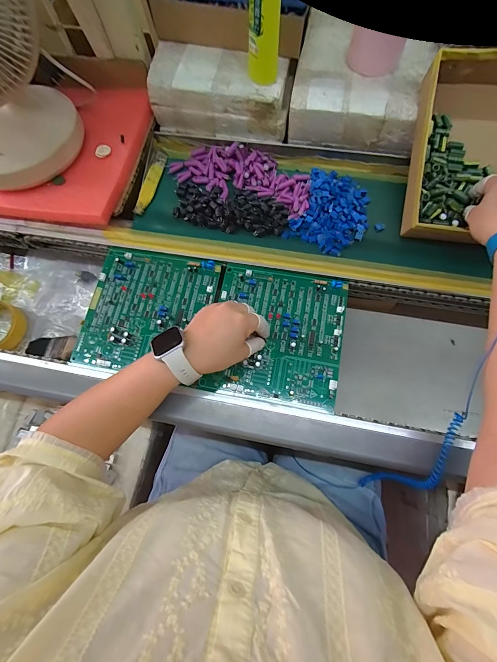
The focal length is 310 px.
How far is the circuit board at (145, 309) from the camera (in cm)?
44.5
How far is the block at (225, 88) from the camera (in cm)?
50.9
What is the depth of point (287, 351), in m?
0.416
